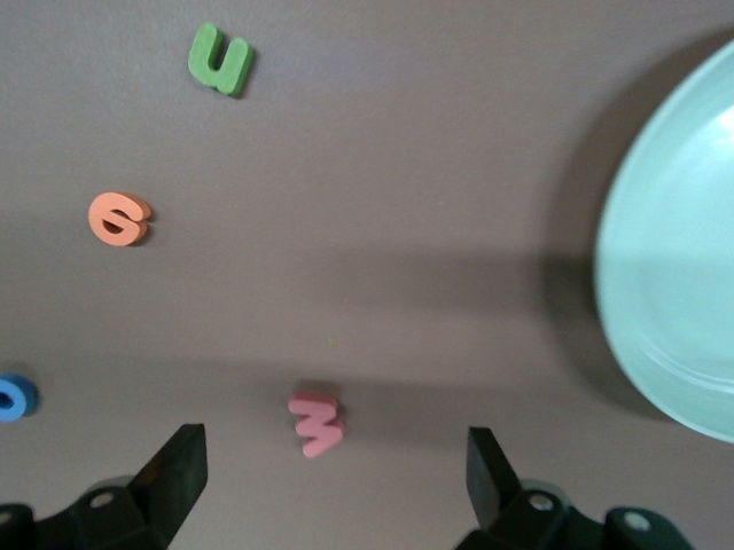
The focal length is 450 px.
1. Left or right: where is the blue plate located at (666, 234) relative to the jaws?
Right.
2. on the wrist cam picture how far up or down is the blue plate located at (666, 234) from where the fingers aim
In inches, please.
2.9 inches up.
